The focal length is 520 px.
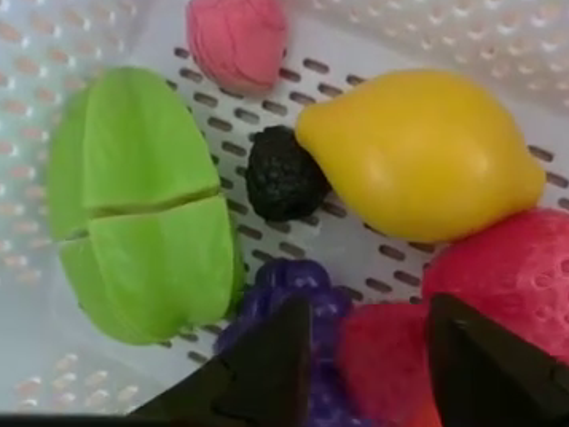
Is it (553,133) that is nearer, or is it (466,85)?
(466,85)

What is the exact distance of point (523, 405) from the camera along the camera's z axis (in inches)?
2.44

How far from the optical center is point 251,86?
5.94 inches

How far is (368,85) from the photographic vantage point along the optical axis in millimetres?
128

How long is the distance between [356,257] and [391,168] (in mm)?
44

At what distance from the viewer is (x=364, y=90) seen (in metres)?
0.13

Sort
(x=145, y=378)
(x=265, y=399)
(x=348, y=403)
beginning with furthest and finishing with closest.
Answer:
1. (x=145, y=378)
2. (x=348, y=403)
3. (x=265, y=399)

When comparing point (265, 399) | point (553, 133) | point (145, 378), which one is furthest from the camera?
point (145, 378)

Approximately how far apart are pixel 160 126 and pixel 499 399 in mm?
102

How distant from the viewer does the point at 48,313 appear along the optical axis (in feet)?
0.58

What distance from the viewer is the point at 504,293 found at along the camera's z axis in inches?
4.33

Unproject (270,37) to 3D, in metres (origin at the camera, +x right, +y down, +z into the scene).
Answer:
(-0.004, -0.049, 0.145)

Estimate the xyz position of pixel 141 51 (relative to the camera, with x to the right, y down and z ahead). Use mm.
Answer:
(-44, -50, 165)

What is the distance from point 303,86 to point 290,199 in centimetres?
3.7

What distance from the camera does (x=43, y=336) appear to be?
6.95 inches

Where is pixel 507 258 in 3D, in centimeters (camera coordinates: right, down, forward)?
(5.0, 1.0, 11.2)

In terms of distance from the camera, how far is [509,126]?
116 millimetres

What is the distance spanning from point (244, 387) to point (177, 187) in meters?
0.07

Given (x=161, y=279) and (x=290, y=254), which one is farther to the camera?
(x=290, y=254)

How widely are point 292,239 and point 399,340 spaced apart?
53 millimetres

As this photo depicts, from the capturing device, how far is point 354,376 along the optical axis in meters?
0.12

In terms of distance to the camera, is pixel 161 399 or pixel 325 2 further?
pixel 325 2

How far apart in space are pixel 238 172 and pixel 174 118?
0.102 feet
